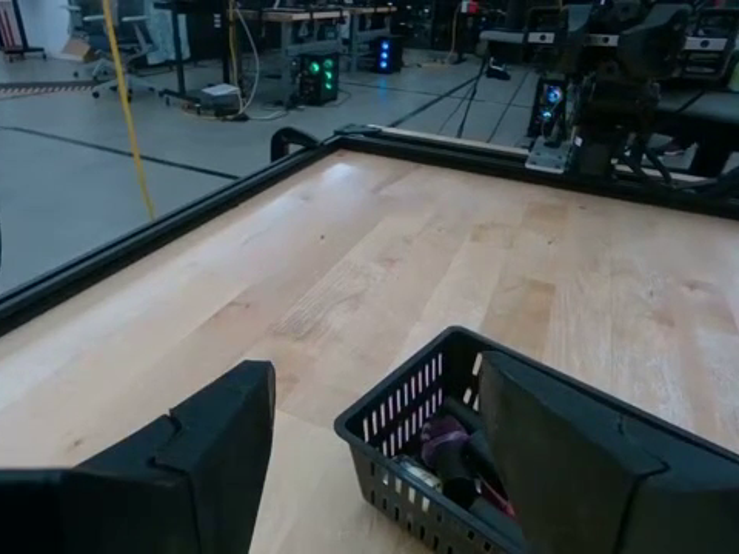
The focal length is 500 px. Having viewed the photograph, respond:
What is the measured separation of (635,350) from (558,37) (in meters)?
0.313

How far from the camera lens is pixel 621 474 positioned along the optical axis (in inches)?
2.52

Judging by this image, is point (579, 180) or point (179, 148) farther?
point (179, 148)

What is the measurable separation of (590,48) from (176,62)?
4864 mm

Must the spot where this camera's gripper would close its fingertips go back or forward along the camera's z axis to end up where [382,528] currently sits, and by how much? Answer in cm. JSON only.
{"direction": "forward", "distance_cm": 12.7}

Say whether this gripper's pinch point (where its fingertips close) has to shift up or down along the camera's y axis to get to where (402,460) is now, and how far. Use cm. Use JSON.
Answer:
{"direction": "down", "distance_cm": 7.5}

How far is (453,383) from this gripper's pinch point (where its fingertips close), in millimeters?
193

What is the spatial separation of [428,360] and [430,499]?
0.084m

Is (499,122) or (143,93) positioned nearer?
(499,122)

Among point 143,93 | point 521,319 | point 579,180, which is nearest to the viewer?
point 521,319

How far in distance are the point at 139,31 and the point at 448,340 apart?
5.475m

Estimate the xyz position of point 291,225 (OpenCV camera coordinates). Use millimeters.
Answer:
(-84, -55, 528)

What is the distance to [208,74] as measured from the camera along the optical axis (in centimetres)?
488.2

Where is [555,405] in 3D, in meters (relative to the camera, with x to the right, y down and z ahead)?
(0.029, 0.020, 0.080)

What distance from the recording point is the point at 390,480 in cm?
22.0

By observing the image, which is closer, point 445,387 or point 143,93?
point 445,387

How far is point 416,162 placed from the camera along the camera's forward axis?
755mm

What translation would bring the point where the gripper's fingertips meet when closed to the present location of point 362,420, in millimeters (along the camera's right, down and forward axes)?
(-5, 48, 126)

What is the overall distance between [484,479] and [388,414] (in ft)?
0.174

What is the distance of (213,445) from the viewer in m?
0.064

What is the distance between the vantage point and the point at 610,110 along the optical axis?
0.638 metres

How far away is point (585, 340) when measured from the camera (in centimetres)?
39.0

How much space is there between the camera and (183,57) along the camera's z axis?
4668 millimetres

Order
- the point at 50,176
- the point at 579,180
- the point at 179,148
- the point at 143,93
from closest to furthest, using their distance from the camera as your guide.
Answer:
the point at 579,180 → the point at 50,176 → the point at 179,148 → the point at 143,93

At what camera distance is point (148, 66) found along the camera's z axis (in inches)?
194.06

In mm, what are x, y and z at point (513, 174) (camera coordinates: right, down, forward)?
(197, -141, 708)

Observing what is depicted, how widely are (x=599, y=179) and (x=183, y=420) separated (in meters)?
0.706
